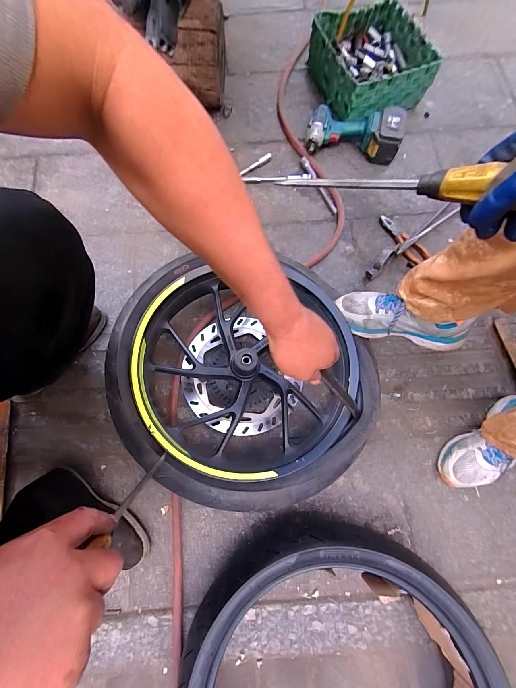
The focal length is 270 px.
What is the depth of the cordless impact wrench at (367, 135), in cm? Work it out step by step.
Opposite edges: (308, 122), (403, 138)
Physical size parallel to the image plane ≈ 28.0 cm
Apparent size = √((403 − 308)² + (138 − 122)²) = 96 px
Depth = focal length × physical size / apparent size = 270 × 28.0 / 96 = 78.8 cm
